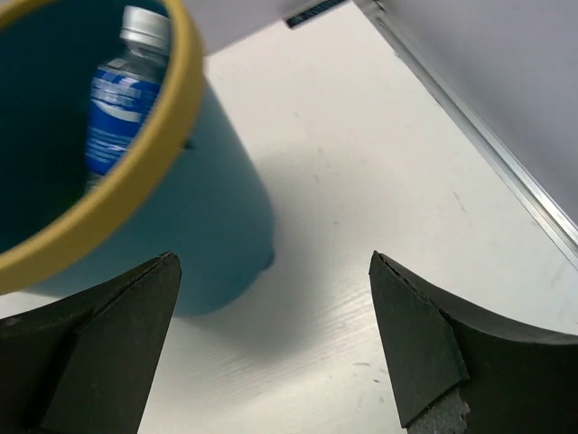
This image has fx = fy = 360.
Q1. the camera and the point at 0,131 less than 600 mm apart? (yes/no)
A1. yes

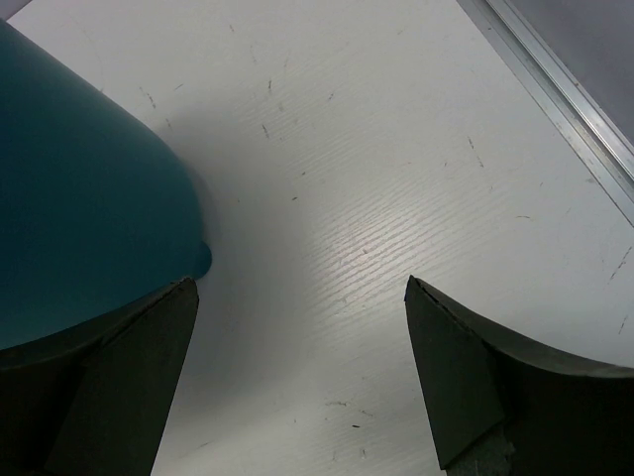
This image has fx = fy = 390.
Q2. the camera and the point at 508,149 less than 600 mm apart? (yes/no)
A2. yes

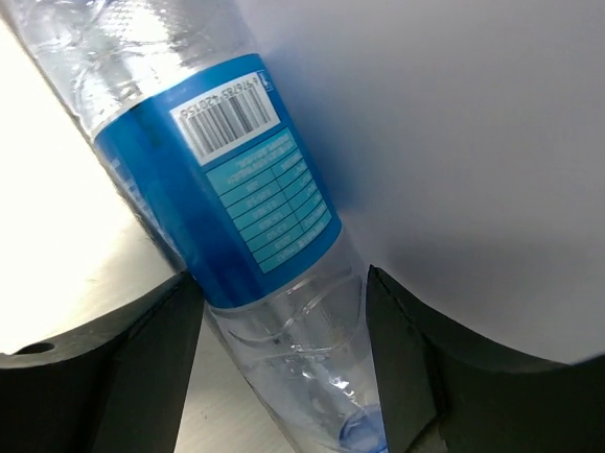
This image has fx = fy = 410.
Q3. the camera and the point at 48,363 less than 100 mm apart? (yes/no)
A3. yes

